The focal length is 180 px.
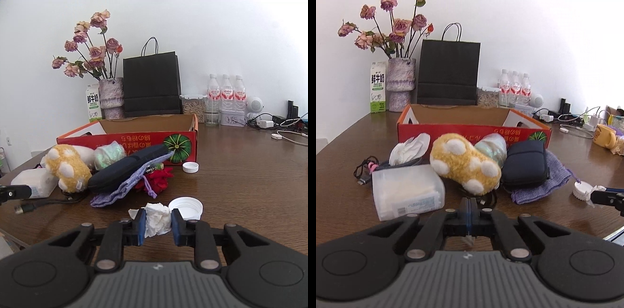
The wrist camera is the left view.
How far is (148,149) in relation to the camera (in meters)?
0.288

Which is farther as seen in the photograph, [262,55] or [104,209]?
[262,55]

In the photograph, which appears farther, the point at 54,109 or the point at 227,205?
the point at 54,109

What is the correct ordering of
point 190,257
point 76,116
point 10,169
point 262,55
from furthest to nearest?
point 10,169
point 76,116
point 262,55
point 190,257

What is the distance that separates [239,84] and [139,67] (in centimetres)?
46.3

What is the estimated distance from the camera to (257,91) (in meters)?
0.715

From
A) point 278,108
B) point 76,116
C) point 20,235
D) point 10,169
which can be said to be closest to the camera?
point 20,235

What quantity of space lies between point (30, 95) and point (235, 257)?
1475 mm

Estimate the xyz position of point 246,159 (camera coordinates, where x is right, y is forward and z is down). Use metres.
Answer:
(0.205, 0.352, 0.009)

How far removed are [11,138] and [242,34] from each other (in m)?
1.937

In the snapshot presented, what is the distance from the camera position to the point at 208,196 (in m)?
0.242

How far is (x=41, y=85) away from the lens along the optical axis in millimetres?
998

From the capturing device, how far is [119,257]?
0.188 ft

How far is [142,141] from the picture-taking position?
1.119ft

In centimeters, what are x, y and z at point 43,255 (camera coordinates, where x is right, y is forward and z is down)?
(-4.4, 5.0, 3.8)

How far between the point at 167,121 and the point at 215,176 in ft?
0.961

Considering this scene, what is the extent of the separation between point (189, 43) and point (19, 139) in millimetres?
1518

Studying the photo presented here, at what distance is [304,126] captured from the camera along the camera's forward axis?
1.998 ft

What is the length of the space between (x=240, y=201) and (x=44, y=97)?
51.14 inches

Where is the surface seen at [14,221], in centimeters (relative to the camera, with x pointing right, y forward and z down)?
(-23.6, 20.9, 10.4)

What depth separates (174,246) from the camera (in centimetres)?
16.4

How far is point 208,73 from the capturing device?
0.755 m

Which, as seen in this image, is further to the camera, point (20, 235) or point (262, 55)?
point (262, 55)
